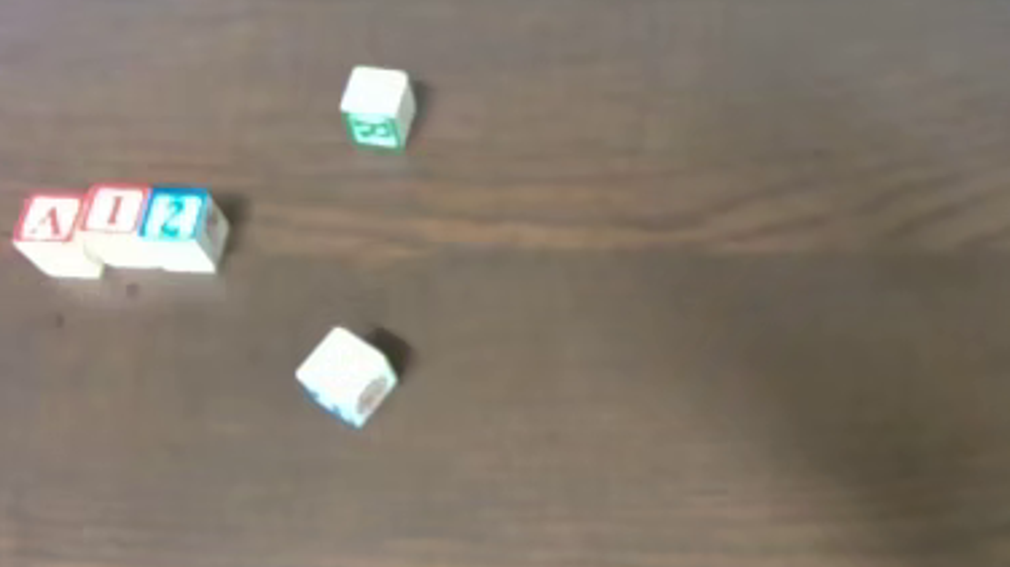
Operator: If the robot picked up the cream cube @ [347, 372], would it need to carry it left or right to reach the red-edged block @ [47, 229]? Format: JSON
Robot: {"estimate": "left"}
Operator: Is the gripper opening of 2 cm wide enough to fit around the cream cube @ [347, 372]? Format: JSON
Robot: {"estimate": false}
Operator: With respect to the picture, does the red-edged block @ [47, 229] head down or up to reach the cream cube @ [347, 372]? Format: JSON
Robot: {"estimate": "down"}
